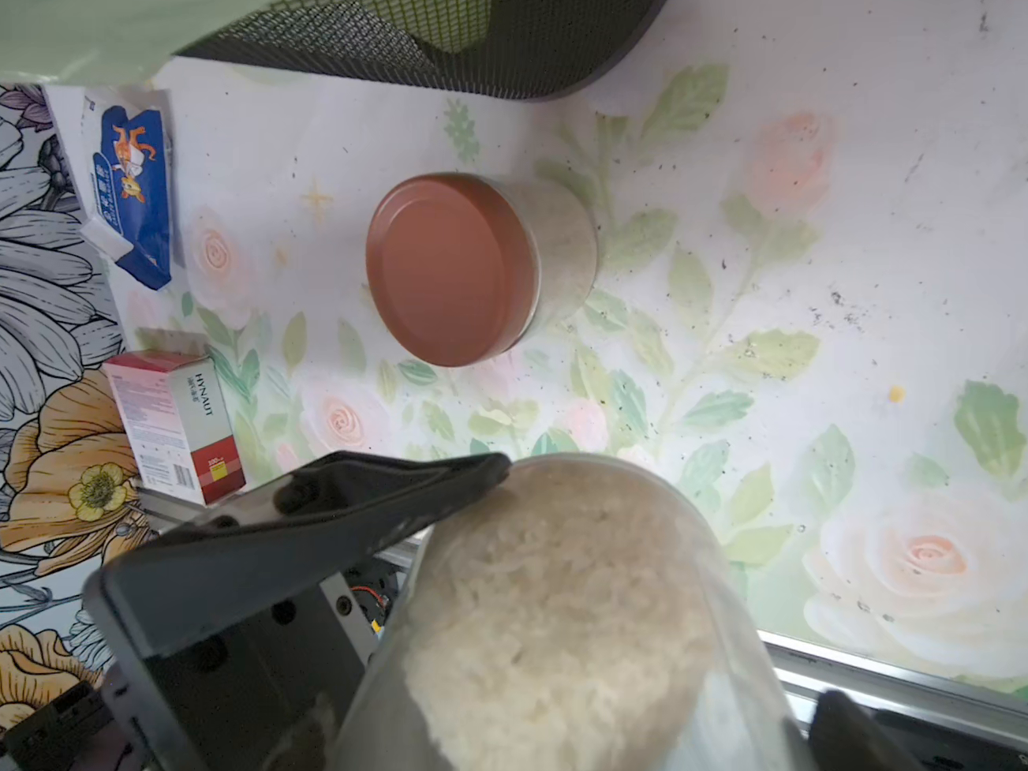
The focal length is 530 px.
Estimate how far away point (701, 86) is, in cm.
27.8
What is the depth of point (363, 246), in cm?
39.9
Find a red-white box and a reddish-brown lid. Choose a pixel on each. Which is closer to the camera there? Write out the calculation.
Red-white box: pixel (168, 394), depth: about 48.1 cm
Reddish-brown lid: pixel (452, 272), depth: about 24.0 cm
Depths: 24.0 < 48.1
Closer to the camera: reddish-brown lid
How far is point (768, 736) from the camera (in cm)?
7.5
